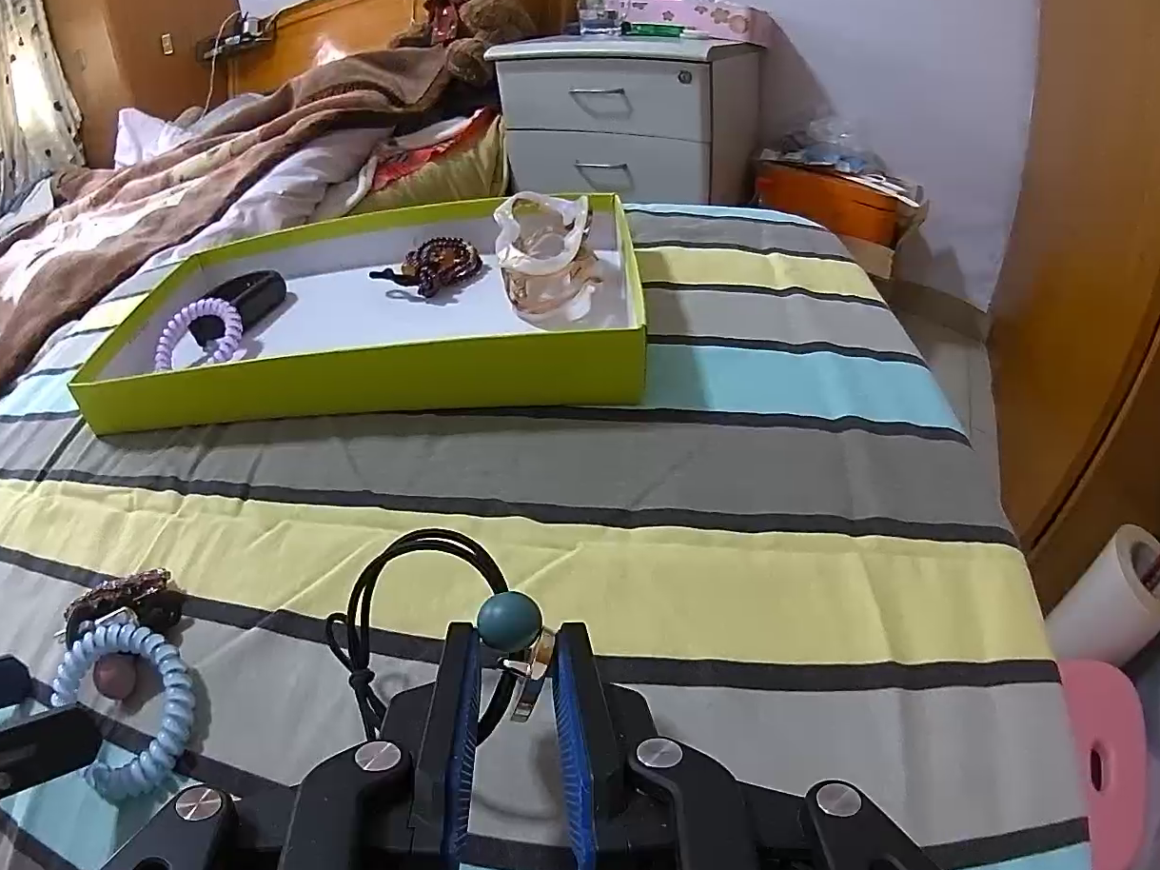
is the green tray near 363,384 down or up from the teal bead in the photo? one word answer up
The camera is staying still. Which way should the green tray near 363,384 move so it's centred from side to side in the photo? right
Is the teal bead at a larger or smaller distance from the camera than the green tray near 363,384? Say farther or closer. closer
Is the teal bead too wide for fingers limited to a 1 inch opening? Return a boolean. false
